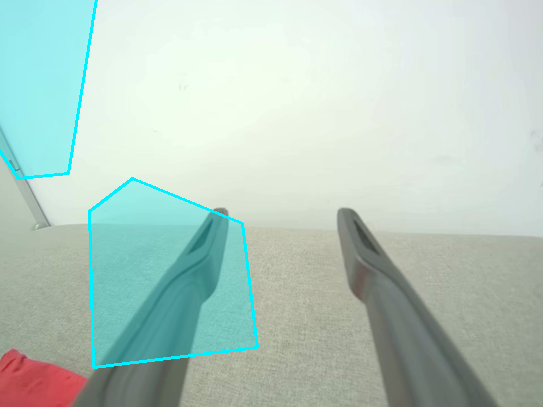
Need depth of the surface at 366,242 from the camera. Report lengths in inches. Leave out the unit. 3.6
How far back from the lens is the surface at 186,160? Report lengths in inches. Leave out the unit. 27.3
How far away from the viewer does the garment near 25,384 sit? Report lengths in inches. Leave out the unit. 9.8
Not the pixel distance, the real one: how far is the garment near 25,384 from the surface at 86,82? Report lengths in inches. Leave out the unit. 26.7
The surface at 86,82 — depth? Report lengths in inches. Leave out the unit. 26.9
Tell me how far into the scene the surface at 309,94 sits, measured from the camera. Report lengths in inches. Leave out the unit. 21.8
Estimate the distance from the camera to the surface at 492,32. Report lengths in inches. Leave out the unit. 17.2
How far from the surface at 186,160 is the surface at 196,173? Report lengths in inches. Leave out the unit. 1.5
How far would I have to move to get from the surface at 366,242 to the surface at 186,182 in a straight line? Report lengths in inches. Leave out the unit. 26.9
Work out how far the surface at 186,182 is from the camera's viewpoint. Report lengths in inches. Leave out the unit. 28.5
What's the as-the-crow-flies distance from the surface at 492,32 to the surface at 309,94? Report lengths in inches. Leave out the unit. 12.8
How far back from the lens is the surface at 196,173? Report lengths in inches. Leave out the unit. 27.6
